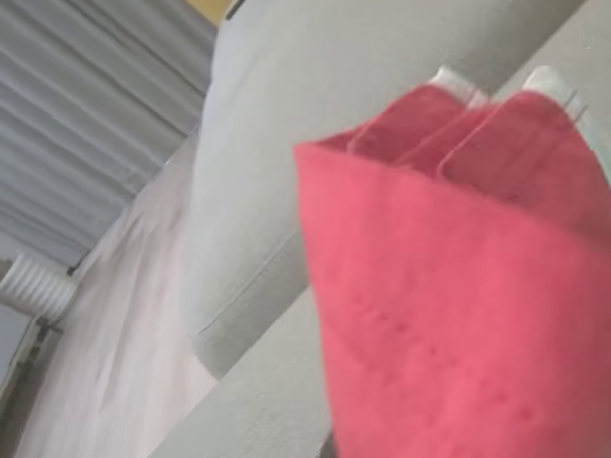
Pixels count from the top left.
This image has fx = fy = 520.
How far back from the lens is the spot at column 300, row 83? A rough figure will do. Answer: 68 cm.
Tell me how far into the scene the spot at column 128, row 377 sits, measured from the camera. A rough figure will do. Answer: 180 cm.
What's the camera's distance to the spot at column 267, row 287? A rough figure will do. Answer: 54 cm.
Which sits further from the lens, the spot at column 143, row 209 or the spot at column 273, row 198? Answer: The spot at column 143, row 209.
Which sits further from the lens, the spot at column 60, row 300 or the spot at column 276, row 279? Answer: The spot at column 60, row 300.
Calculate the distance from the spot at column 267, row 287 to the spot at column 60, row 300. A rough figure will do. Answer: 314 cm.
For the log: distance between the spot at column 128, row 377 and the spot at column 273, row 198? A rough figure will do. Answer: 144 cm.
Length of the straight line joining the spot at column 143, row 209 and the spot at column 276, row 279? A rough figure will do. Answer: 299 cm.
